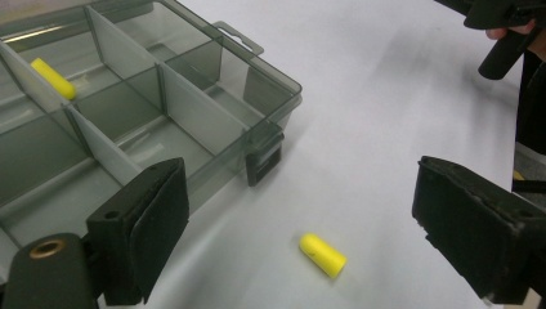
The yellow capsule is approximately 1.2 centimeters in width.
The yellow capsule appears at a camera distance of 13.9 centimeters.
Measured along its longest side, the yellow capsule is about 2.5 centimeters.
